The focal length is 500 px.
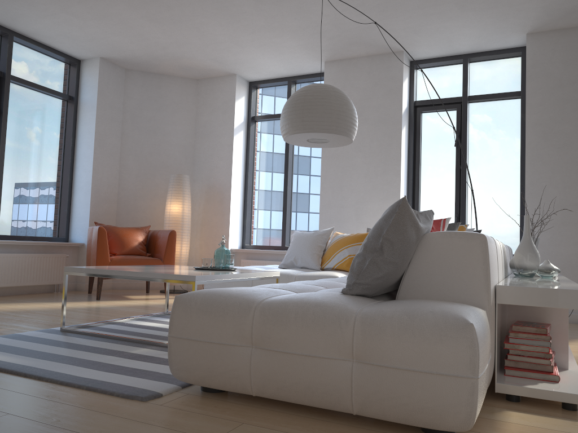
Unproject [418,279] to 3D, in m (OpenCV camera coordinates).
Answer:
(0.57, 0.28, 2.19)

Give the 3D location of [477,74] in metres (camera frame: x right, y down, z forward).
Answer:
(2.24, -1.69, 5.94)

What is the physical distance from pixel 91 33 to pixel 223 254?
11.6 ft

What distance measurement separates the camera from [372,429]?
175 centimetres

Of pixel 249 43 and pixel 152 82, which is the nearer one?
pixel 249 43

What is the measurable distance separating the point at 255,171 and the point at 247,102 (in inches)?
38.9

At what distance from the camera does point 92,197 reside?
6344 millimetres

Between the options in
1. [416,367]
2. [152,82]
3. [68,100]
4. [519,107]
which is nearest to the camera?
[416,367]

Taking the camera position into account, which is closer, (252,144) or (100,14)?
(100,14)

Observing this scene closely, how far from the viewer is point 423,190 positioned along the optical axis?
20.1ft

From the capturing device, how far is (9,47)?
5691 millimetres

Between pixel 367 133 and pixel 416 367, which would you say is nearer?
pixel 416 367

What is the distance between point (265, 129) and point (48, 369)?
5249 mm

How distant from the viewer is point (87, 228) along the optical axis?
6.31 meters

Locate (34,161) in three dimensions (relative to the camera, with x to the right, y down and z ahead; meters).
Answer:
(-3.12, -0.67, 6.12)

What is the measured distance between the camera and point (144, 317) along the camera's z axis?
408 cm

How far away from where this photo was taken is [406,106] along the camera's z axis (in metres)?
6.03

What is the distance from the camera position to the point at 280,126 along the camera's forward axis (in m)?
3.81

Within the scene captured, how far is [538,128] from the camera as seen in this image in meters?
5.19

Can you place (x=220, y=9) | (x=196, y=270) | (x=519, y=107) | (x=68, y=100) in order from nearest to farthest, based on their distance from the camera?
1. (x=196, y=270)
2. (x=220, y=9)
3. (x=519, y=107)
4. (x=68, y=100)

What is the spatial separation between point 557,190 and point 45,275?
5670mm

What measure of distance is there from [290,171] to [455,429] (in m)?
5.45

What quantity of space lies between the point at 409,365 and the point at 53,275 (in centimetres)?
528
